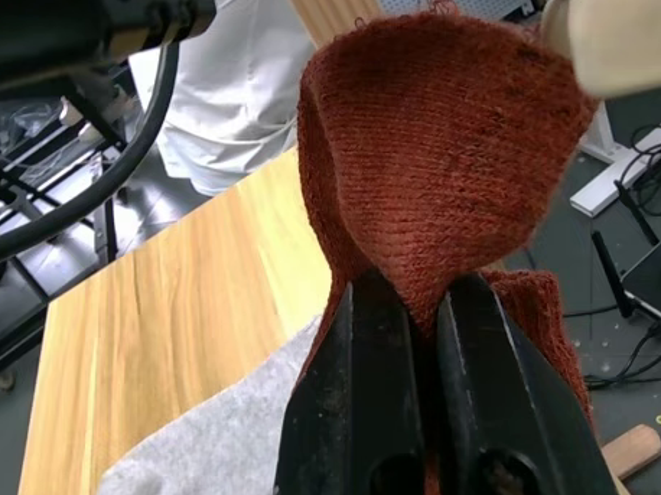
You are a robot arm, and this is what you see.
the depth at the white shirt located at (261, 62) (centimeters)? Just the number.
84.0
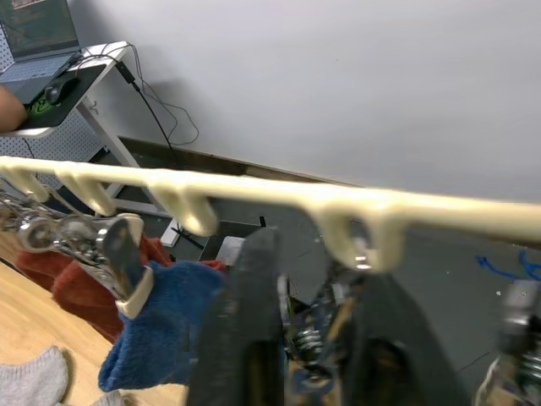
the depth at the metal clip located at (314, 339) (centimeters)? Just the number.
8.4
